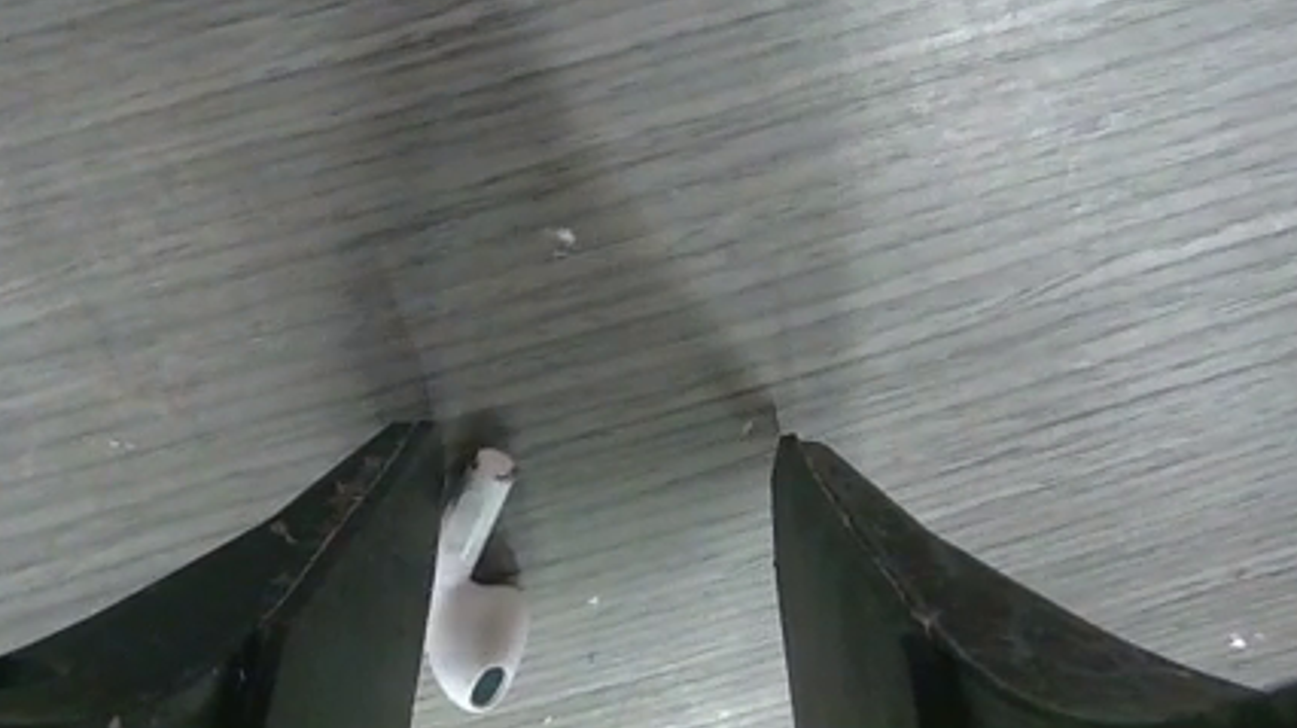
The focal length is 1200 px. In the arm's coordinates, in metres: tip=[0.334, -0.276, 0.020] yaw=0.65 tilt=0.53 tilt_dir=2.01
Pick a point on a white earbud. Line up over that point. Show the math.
White earbud: at (479, 622)
Spot straight below the gripper: (597, 438)
Gap right in the picture ≈ -0.016 m
Gap up in the picture ≈ -0.021 m
Picture right, in the arm's axes = (cos(yaw), sin(yaw)) = (cos(0.65), sin(0.65)) = (0.796, 0.605)
Picture up, in the arm's axes = (-sin(yaw), cos(yaw)) = (-0.605, 0.796)
Move = gap right × picture right + gap up × picture up = -0.016 × (0.796, 0.605) + (-0.021) × (-0.605, 0.796) = (0.000, -0.026) m
New position = tip + move = (0.334, -0.276) + (0.000, -0.026) = (0.334, -0.302) m
Length of the move = √(0.000² + (-0.026)²) = 0.026 m
Lined up before moving (within 0.02 m)? 0.026 ≥ 0.02, so no
